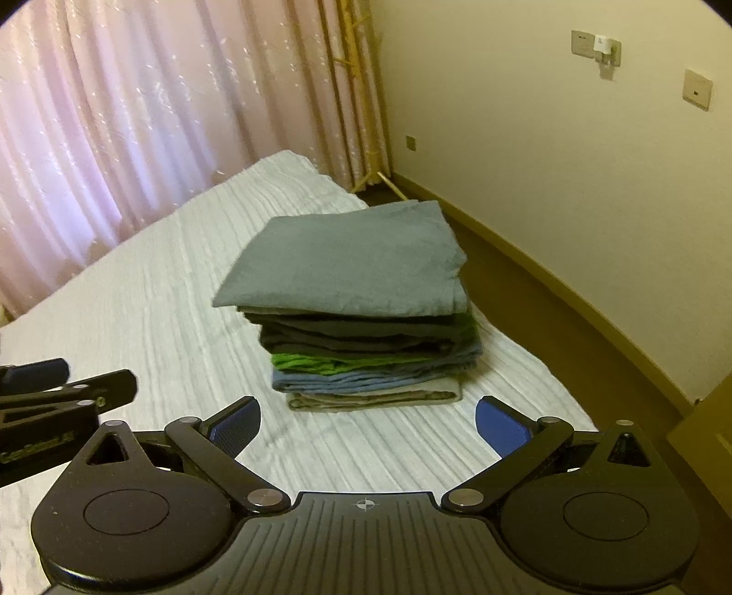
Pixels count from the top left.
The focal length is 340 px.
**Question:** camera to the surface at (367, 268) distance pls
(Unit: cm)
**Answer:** 46.2 centimetres.

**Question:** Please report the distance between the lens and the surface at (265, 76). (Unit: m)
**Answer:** 1.267 metres.

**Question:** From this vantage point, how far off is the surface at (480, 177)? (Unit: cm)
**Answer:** 142.4 centimetres.

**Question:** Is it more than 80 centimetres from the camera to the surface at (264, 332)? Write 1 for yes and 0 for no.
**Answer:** 0

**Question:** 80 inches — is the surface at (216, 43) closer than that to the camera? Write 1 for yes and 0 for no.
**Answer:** 1

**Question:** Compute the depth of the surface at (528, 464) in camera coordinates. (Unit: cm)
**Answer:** 6.7 centimetres.

